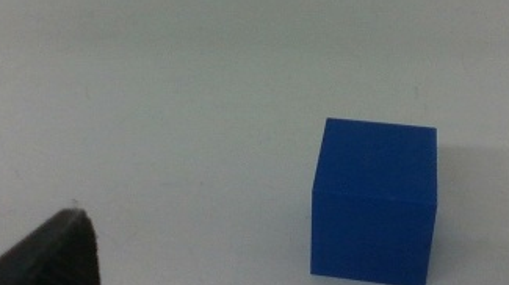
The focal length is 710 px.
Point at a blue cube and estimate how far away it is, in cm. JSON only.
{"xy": [373, 202], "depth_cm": 27.7}
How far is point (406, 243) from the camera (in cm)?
28.6
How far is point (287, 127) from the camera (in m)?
0.404
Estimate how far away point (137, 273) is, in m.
0.314
